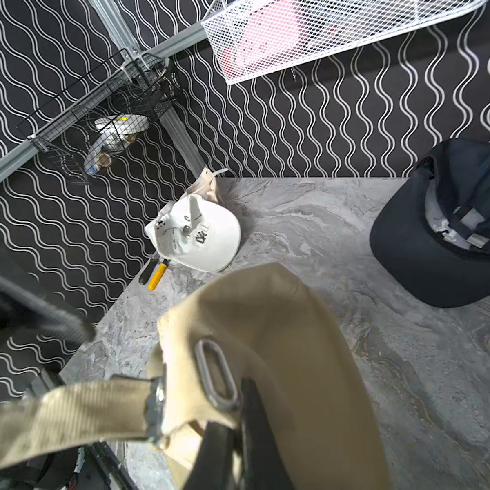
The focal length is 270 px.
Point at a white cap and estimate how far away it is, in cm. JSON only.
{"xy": [193, 232], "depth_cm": 75.8}
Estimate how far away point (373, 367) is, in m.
0.40
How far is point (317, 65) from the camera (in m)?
0.57
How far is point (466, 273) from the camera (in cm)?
37.7
